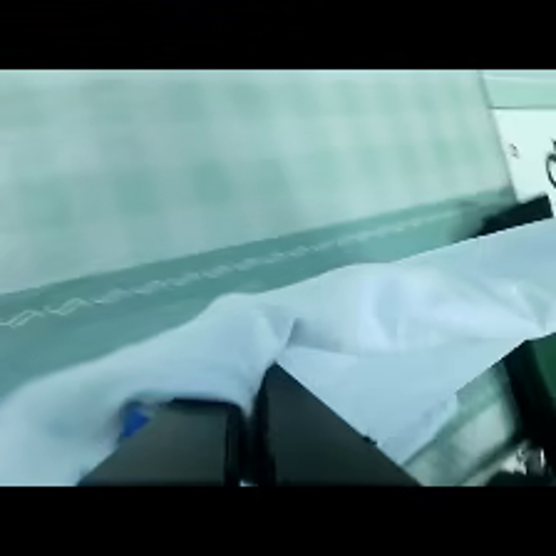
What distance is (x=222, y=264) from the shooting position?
20.02 inches

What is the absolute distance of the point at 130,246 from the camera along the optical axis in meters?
0.457

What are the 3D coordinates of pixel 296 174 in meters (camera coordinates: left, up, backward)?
(-0.037, 0.111, -0.590)

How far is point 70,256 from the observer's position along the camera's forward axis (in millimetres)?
424

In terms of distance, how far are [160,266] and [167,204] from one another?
5.5cm

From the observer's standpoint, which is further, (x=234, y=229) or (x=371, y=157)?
(x=371, y=157)

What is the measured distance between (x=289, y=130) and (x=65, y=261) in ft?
0.918

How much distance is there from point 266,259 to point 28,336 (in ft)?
0.741

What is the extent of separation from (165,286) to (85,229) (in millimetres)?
75

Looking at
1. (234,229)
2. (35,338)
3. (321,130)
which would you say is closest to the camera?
(35,338)

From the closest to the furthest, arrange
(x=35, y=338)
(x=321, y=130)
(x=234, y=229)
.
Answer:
(x=35, y=338) → (x=234, y=229) → (x=321, y=130)

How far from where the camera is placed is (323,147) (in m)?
0.623

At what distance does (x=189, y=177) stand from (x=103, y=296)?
0.449ft

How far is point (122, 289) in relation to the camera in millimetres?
444

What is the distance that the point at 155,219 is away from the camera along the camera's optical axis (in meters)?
0.476

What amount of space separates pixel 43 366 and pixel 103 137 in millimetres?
185

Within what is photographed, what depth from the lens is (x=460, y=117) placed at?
0.792 metres

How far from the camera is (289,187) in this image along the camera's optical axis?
1.902 ft

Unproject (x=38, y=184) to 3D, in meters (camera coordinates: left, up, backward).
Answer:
(0.156, 0.073, -0.422)

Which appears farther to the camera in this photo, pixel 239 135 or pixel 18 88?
pixel 239 135

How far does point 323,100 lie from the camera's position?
25.05 inches

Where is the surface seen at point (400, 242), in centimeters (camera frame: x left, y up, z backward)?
(-15.8, 5.1, -66.6)
